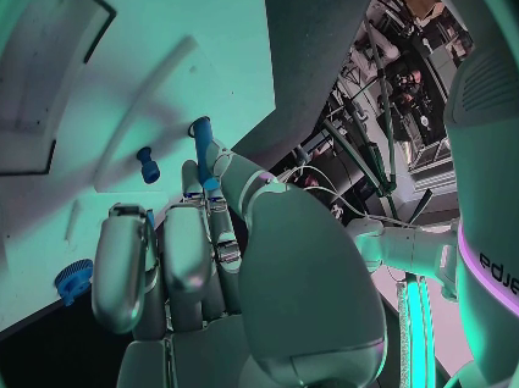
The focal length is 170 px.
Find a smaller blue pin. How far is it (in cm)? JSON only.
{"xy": [149, 168], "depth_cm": 10.3}
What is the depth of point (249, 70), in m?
0.12
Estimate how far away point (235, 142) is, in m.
0.23
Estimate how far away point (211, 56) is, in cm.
8.7
